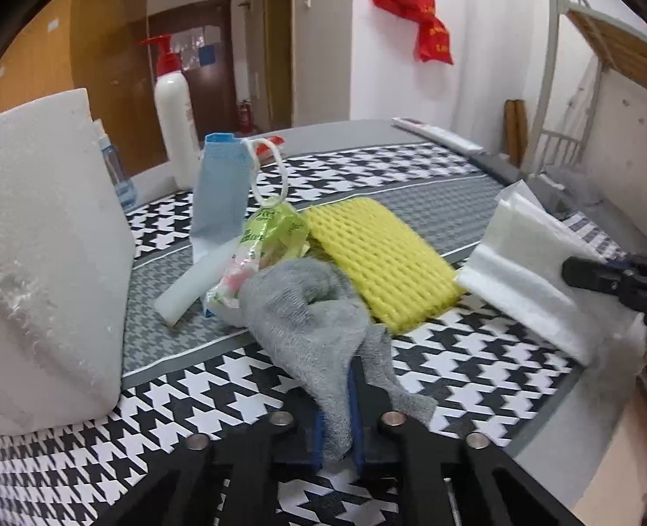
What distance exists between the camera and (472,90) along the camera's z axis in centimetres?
135.4

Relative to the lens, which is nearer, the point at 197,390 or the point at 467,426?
the point at 467,426

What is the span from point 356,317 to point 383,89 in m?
1.446

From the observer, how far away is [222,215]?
20.4 centimetres

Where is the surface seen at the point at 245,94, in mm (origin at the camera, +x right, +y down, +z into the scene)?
(-1055, -2283, 3090)

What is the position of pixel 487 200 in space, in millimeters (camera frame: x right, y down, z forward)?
(184, -77, 267)

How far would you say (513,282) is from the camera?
5.53 inches

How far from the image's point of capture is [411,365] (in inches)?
5.11

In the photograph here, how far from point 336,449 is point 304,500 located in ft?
0.116

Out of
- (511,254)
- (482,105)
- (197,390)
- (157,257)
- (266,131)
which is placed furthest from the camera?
(266,131)

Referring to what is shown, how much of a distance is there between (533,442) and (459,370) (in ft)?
0.204

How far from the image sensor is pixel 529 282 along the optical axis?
135 millimetres

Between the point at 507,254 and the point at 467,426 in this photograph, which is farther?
the point at 507,254

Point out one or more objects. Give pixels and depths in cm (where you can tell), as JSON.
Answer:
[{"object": "yellow foam net", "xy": [378, 260]}, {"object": "table", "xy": [490, 385], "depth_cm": 11.6}, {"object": "grey sock", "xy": [307, 323], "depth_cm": 10.9}, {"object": "white foam block", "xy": [44, 251]}]

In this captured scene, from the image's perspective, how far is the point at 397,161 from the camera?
33.3 cm

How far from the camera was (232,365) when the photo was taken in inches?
5.23

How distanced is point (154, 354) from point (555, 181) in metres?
1.653

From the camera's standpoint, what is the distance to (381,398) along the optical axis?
0.084 m
